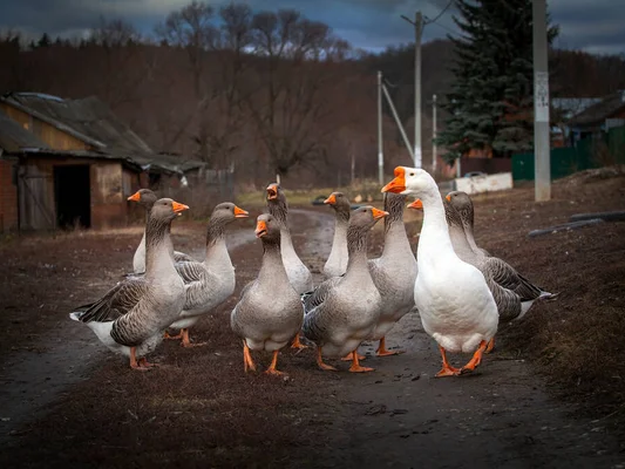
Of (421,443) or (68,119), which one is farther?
(68,119)

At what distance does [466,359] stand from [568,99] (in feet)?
147

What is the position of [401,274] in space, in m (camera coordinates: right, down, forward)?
(1.00, 0.45, 8.76)

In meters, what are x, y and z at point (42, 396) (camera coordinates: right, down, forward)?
(-2.66, 1.60, 7.70)

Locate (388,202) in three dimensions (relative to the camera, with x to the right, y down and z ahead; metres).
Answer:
(0.95, -0.40, 9.75)

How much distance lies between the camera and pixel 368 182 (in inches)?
2078

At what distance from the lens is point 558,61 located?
4335 cm

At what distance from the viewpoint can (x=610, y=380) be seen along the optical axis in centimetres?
637

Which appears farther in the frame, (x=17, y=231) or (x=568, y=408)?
(x=17, y=231)

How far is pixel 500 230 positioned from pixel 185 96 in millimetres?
62858

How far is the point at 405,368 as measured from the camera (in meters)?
8.31

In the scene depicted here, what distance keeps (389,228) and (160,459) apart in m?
4.67

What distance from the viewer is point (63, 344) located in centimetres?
1034

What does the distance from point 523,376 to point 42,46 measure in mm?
66004

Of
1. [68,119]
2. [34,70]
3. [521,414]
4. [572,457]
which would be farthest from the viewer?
[34,70]

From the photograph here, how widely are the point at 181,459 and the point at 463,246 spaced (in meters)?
4.86

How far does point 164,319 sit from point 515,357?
374 centimetres

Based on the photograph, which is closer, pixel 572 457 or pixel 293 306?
pixel 572 457

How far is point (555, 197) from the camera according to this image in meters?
23.7

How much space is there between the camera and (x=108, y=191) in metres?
30.4

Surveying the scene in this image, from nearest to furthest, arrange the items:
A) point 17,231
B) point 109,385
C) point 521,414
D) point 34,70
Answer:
1. point 521,414
2. point 109,385
3. point 17,231
4. point 34,70

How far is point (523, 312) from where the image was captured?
8828 millimetres

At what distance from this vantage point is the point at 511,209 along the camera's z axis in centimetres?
2260
